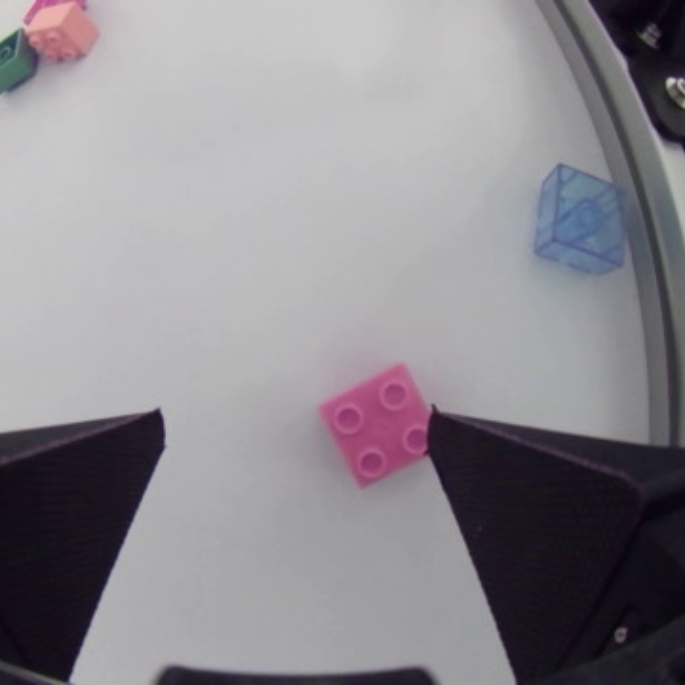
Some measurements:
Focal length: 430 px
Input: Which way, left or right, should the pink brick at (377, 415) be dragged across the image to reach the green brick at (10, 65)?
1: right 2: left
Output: 2: left
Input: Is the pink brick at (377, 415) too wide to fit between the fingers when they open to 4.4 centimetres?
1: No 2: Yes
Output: 1: No
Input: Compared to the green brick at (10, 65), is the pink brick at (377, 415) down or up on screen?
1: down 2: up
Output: 1: down
